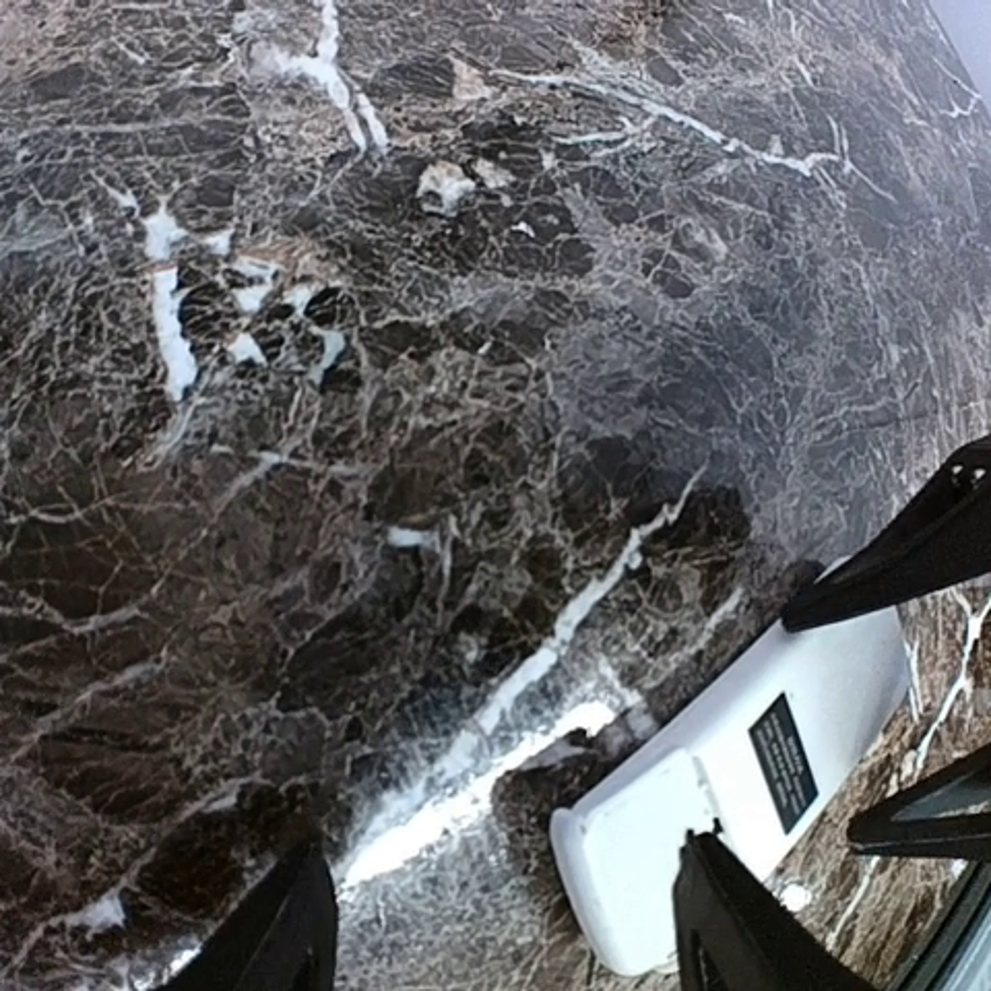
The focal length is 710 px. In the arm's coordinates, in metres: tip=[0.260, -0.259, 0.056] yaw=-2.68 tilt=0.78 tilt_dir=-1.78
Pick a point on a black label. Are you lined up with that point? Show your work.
Black label: at (777, 742)
Going straight down, the gripper lands at: (387, 806)
Gap right in the image ≈ 0.097 m
Gap up in the image ≈ 0.003 m
Image right, in the arm's axes = (cos(yaw), sin(yaw)) = (cos(-2.68), sin(-2.68)) = (-0.895, -0.445)
Image up, in the arm's axes = (-sin(yaw), cos(yaw)) = (0.445, -0.895)
Move = gap right × image right + gap up × image up = 0.097 × (-0.895, -0.445) + 0.003 × (0.445, -0.895) = (-0.085, -0.046) m
Target = tip + move = (0.260, -0.259) + (-0.085, -0.046) = (0.175, -0.305) m
Length of the move = √((-0.085)² + (-0.046)²) = 0.097 m
Lined up (within 0.02 m)? 0.097 ≥ 0.02, so no
